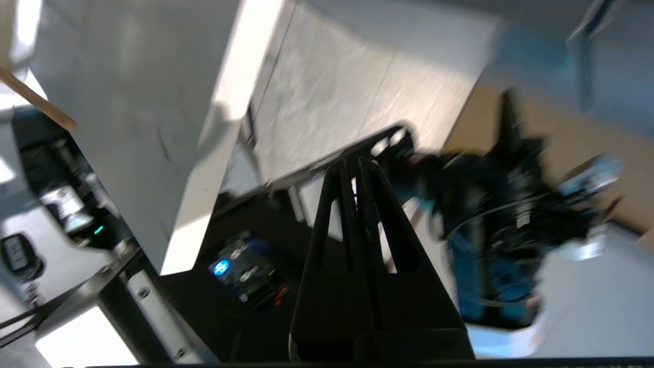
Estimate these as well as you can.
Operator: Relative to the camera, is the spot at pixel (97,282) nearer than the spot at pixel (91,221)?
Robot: yes
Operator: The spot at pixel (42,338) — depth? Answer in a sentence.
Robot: By my estimate, the spot at pixel (42,338) is 29.7 cm from the camera.
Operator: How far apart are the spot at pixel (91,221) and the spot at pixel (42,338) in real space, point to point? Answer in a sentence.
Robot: A straight line from the spot at pixel (91,221) to the spot at pixel (42,338) would be 40.6 cm long.
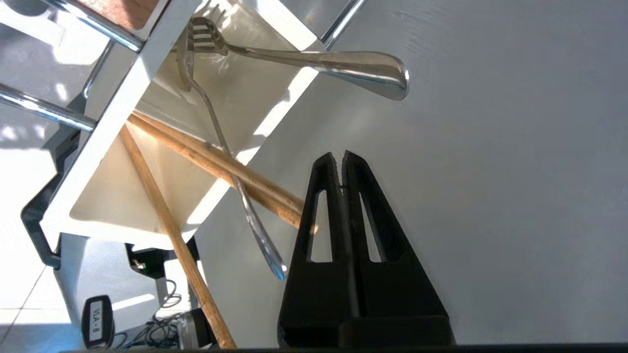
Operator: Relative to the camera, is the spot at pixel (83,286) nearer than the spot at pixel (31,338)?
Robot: yes
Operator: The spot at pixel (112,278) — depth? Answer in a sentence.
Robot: By my estimate, the spot at pixel (112,278) is 58.4 cm from the camera.
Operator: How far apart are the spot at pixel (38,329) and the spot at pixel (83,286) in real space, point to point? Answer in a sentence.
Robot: A straight line from the spot at pixel (38,329) to the spot at pixel (83,286) would be 45.8 cm long.
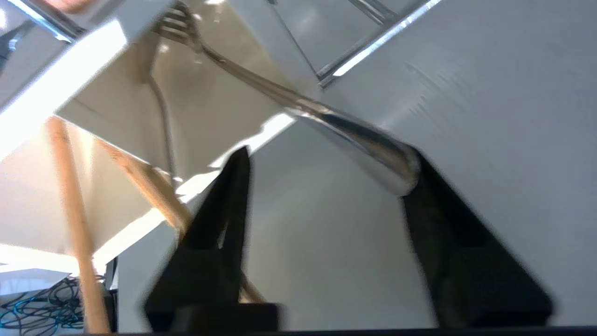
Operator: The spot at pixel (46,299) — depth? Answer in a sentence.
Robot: By my estimate, the spot at pixel (46,299) is 84.7 cm from the camera.
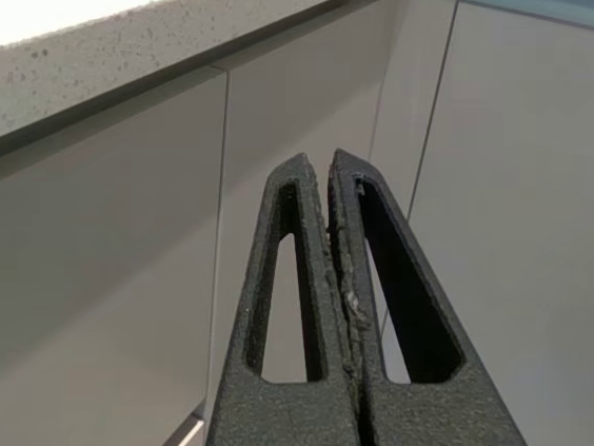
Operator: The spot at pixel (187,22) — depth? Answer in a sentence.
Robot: By my estimate, the spot at pixel (187,22) is 36.7 cm from the camera.
